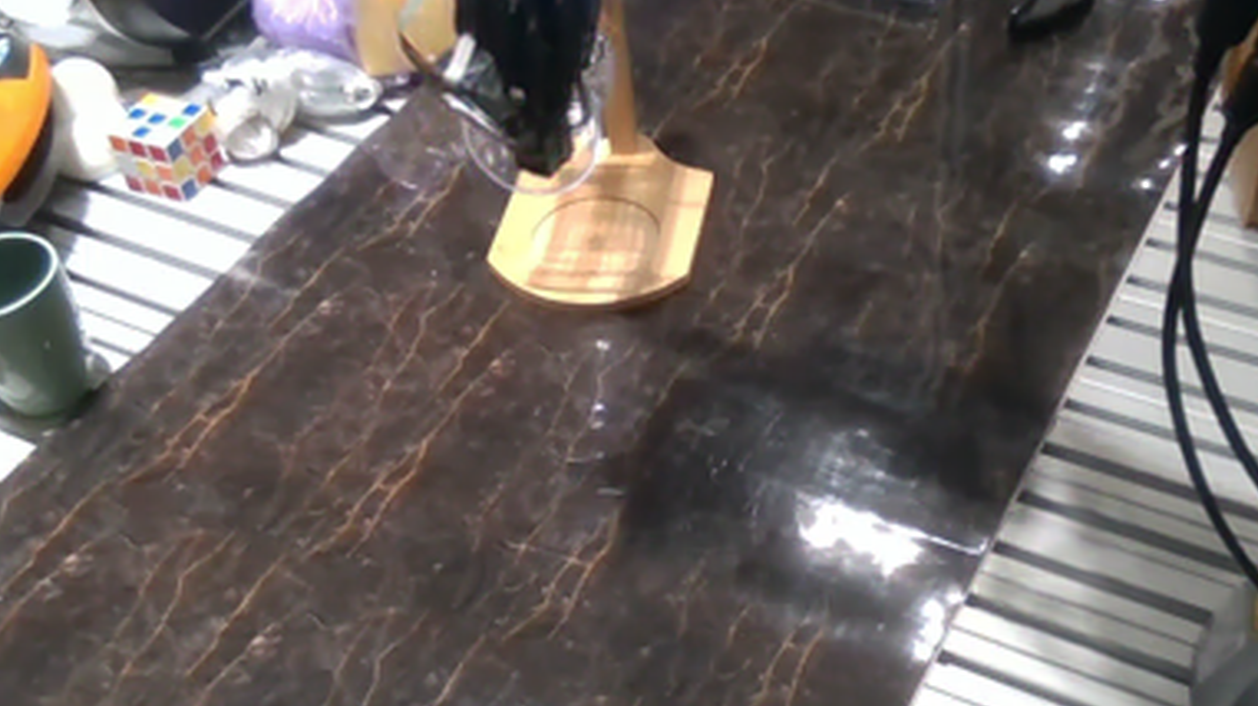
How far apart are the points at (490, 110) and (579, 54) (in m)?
0.079
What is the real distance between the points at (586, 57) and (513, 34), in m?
0.070
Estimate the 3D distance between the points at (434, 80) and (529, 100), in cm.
5.8
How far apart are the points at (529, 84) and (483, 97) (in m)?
0.036
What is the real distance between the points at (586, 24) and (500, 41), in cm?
7.5
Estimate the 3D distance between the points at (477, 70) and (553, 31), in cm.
5.3
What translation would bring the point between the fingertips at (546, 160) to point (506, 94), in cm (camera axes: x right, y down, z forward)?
-1.5, -2.6, -4.3
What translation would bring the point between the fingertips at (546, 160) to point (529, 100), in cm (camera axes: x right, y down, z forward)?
-0.1, -2.0, -5.7
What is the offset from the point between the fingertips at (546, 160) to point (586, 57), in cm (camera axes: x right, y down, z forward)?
2.5, -5.0, -2.7
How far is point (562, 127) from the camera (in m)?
0.825
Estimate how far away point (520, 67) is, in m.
0.771
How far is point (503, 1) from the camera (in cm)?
73.7
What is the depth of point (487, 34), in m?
0.736
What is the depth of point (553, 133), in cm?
83.3
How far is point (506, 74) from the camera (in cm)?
78.1
